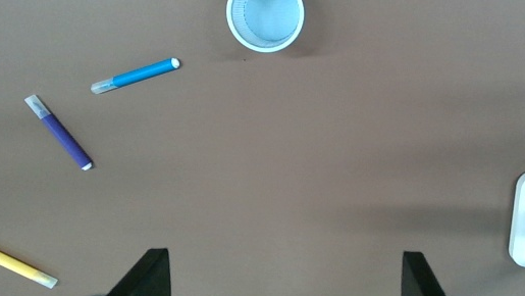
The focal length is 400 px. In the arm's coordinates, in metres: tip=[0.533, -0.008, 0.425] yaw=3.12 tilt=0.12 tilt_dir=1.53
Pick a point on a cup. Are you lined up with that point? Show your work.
Cup: at (265, 12)
Spot straight below the gripper: (306, 87)
Error right in the picture ≈ -0.055 m
Error up in the picture ≈ 0.107 m
Picture right, in the arm's axes = (cos(yaw), sin(yaw)) = (cos(3.12), sin(3.12)) = (-1.000, 0.022)
Picture up, in the arm's axes = (-sin(yaw), cos(yaw)) = (-0.022, -1.000)
Move = error right * picture right + error up * picture up = -0.055 * (-1.000, 0.022) + 0.107 * (-0.022, -1.000) = (0.053, -0.108) m
Target = tip + move = (0.533, -0.008) + (0.053, -0.108) = (0.586, -0.116) m
Length of the move = sqrt(0.053^2 + (-0.108)^2) = 0.120 m
Lined up (within 0.02 m)? 0.120 >= 0.02, so no
